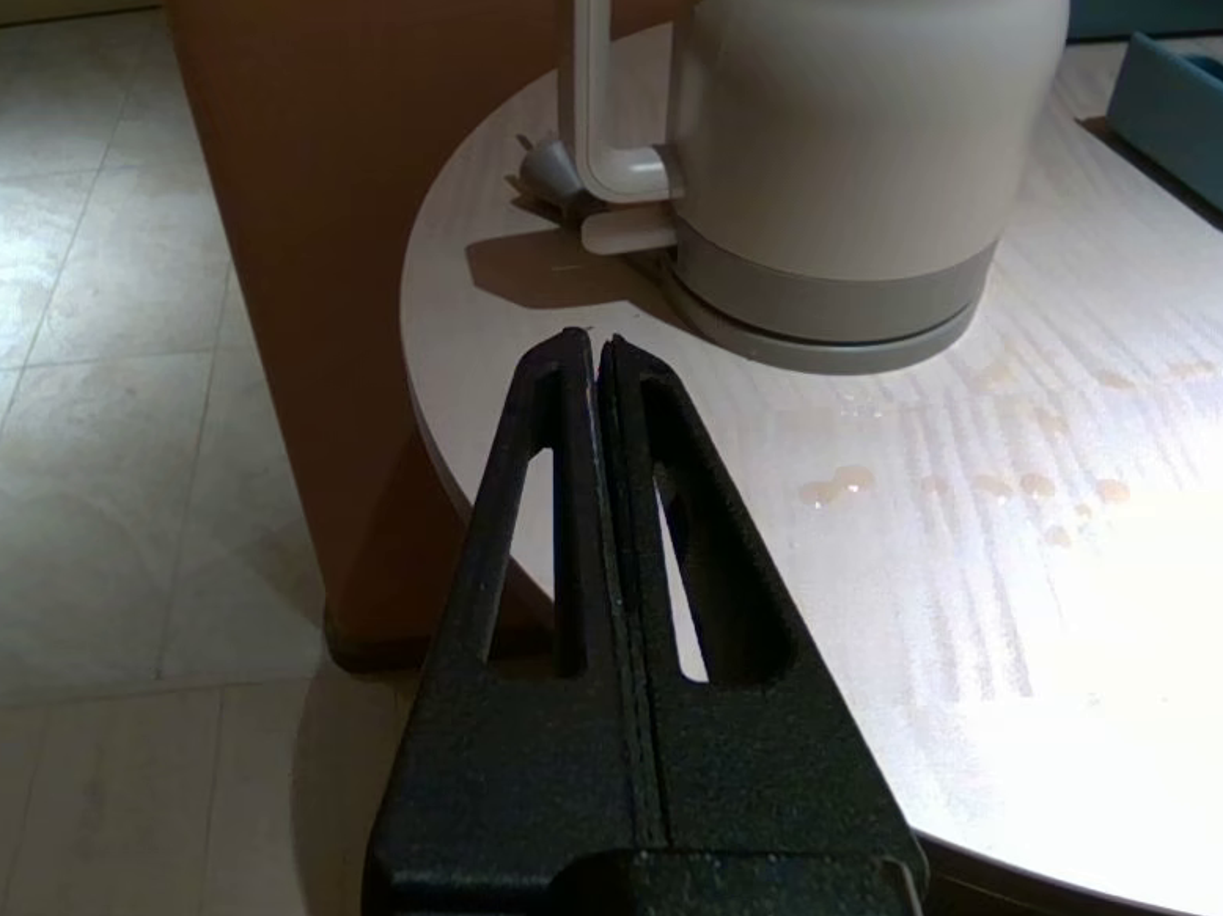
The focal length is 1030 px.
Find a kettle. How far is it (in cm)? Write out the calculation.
Pixel: (849, 88)
Opposite edges: (562, 30), (1034, 121)
Span in the image = sqrt((1034 - 562)^2 + (121 - 30)^2) = 481 px
Actual span ≈ 16.3 cm
Distance = focal length * actual span / span in the image = 1030 * 16.3 / 481 = 34.9 cm
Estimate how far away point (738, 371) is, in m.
0.406
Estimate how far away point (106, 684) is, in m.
0.837
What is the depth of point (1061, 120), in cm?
50.5
